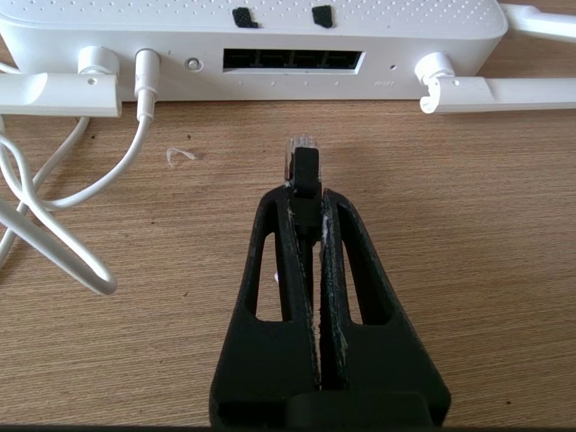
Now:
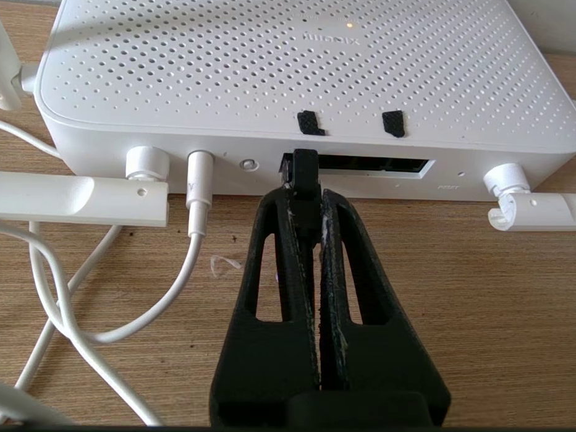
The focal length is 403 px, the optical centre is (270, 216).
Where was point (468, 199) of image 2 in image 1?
[406, 98]
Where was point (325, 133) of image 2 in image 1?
[258, 25]
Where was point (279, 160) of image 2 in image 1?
[220, 57]
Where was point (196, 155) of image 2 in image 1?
[143, 53]
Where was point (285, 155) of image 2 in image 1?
[225, 50]
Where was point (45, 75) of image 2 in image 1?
out of view
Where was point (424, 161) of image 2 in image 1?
[357, 55]
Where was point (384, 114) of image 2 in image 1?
[314, 9]
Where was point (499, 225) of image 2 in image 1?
[429, 109]
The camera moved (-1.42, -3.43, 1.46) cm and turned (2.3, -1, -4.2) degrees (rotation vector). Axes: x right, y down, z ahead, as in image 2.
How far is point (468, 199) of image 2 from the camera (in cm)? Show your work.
Same point in image 1: (406, 98)
Lens distortion: small
Without the rotation = (406, 98) rotated by (-2.3, 1, 4.2) degrees = (420, 125)
Shift in y = 125 - 199 = -74 px
Pixels from centre = 125 - 216 = -91 px
Depth = (focal length × move down - pixels from centre × move ahead) / shift = (403 × (-3.43) - (-91) × 1.46) / (-74) = (-1382.29 - (-132.86)) / (-74) = -1249.43 / (-74) = 16.9 cm
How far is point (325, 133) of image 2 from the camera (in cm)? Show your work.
Same point in image 1: (258, 25)
Lens distortion: small
Without the rotation = (258, 25) rotated by (-2.3, 1, 4.2) degrees = (278, 44)
Shift in y = 44 - 133 = -89 px
Pixels from centre = 44 - 216 = -172 px
Depth = (focal length × move down - pixels from centre × move ahead) / shift = (403 × (-3.43) - (-172) × 1.46) / (-89) = (-1382.29 - (-251.12)) / (-89) = -1131.17 / (-89) = 12.7 cm
